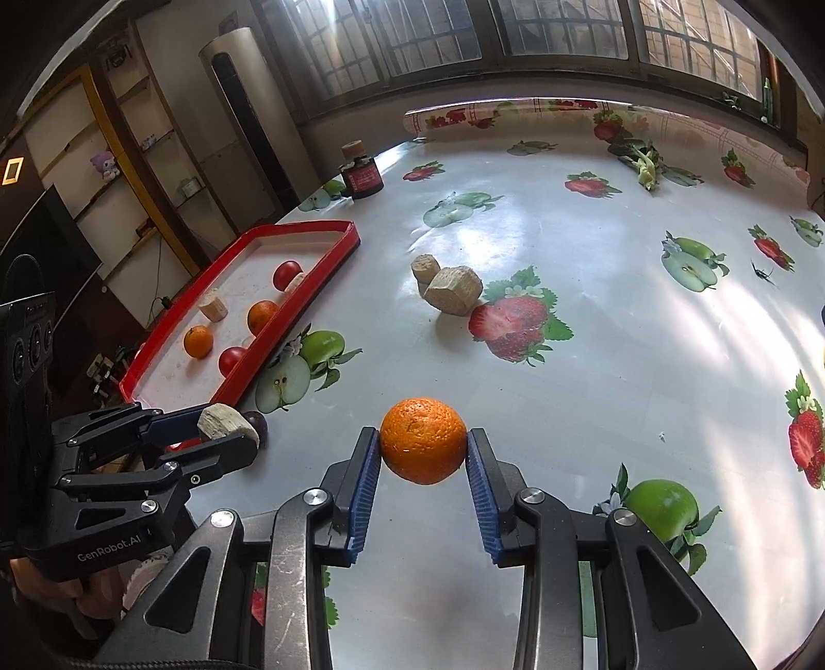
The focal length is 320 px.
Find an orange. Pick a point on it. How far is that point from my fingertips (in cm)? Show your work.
Where the fingertips would meet: pixel (423, 442), depth ≈ 12.9 cm
Orange: pixel (422, 431), depth ≈ 11.7 cm
Ahead = object depth − fingertip depth = 11.7 − 12.9 = -1.2 cm
Right of the fingertips ≈ 0.0 cm
Down from the fingertips ≈ -0.8 cm
Straight-line distance = √(ahead² + right² + down²) = √((-1.2)² + 0.0² + (-0.8)²) = 1.4 cm
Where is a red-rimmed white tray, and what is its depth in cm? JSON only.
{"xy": [167, 380], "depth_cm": 27.9}
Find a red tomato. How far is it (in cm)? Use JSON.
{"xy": [287, 270], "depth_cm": 30.4}
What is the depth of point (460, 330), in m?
0.230
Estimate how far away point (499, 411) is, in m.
0.182
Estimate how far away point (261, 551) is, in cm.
6.4
